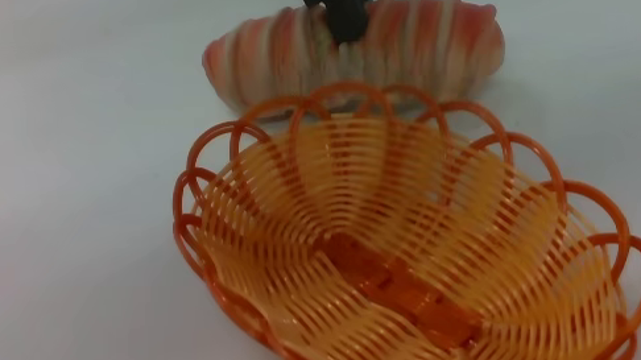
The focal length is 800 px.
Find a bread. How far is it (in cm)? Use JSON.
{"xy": [438, 37], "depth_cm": 36.9}
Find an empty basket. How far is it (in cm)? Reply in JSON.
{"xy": [327, 216], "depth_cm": 32.3}
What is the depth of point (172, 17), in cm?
51.9
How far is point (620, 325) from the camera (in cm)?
24.2
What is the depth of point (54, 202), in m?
0.370
